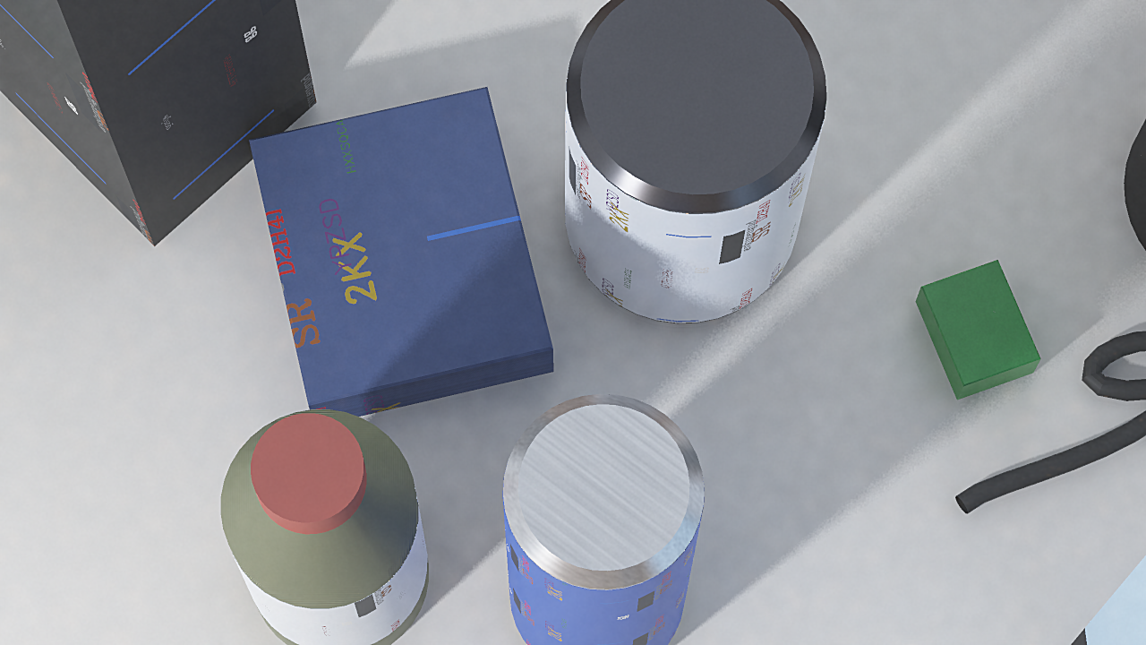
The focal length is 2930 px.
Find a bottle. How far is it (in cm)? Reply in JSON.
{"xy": [327, 529], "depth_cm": 78.4}
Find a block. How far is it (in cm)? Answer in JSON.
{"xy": [978, 330], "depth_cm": 90.6}
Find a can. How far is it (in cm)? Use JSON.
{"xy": [689, 151], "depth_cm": 82.2}
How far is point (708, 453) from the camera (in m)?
0.91
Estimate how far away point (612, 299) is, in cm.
91.8
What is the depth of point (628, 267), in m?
0.88
